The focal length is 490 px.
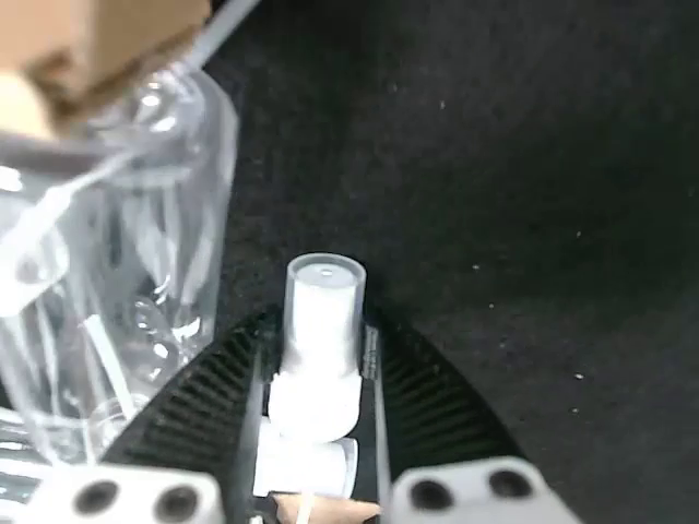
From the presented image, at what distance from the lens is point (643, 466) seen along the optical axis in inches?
6.25

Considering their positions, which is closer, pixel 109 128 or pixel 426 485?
pixel 426 485

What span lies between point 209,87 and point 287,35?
0.020 meters

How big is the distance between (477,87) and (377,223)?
0.119 ft

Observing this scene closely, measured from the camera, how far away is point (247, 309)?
136mm

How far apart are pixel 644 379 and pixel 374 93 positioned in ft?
0.358

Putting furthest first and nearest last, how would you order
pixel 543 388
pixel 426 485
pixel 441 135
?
pixel 543 388, pixel 441 135, pixel 426 485

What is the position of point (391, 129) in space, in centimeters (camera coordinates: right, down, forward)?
(1.0, -2.6, 10.2)

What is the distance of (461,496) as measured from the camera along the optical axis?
0.251 feet

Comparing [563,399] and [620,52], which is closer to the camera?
[620,52]

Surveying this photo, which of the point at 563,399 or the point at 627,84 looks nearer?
the point at 627,84

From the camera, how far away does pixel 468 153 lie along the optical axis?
10.4 centimetres

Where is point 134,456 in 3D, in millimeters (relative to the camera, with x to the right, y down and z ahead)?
(-36, 35, 86)

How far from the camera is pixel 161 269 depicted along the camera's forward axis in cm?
13.0

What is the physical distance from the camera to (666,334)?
12.8 centimetres

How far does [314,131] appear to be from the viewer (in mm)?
105

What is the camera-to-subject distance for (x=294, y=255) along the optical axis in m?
0.124

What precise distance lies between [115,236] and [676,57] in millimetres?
127

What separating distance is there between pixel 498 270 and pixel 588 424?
6.5cm

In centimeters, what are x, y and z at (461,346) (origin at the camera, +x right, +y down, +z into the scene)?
(3.3, 2.5, 13.7)

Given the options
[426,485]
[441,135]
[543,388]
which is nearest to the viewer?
[426,485]

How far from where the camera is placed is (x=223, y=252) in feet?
0.414
